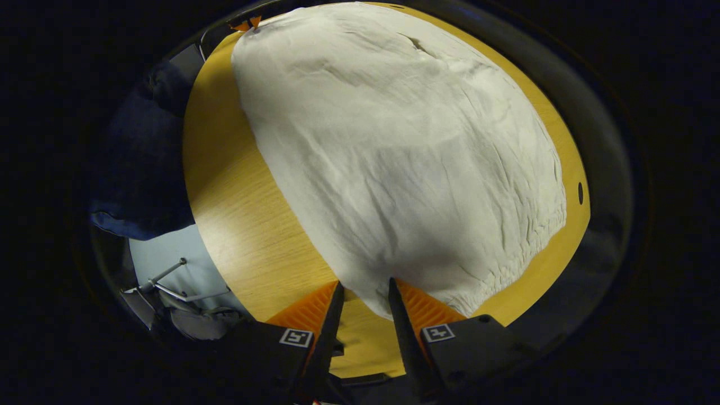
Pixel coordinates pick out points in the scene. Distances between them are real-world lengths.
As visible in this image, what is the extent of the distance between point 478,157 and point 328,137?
5.16 inches

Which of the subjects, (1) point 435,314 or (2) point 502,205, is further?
(2) point 502,205

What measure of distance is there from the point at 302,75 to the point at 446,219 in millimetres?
194

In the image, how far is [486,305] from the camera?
0.474 ft

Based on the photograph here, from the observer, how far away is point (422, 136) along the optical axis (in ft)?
0.42

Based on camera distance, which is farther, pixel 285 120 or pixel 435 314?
pixel 285 120

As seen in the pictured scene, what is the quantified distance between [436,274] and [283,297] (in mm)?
140

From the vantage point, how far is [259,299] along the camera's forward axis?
0.455 ft

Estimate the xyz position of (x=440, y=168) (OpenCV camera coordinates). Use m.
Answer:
(0.064, -0.035, 0.131)

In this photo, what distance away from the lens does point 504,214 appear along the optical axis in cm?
13.4

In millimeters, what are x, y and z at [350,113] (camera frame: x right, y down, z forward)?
(-8, -83, 124)

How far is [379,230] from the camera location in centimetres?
13.3

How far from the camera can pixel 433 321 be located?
0.07 metres

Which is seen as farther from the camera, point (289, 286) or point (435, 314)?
point (289, 286)

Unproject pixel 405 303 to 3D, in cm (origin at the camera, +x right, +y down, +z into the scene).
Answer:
(2.8, 6.8, 9.5)

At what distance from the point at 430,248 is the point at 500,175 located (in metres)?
0.11

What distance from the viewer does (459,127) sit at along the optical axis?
0.13 meters

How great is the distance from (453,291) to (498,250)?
0.216 ft

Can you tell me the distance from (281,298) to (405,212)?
14.3 cm

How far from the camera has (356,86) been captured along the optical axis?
0.12 meters

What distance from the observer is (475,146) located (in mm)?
130
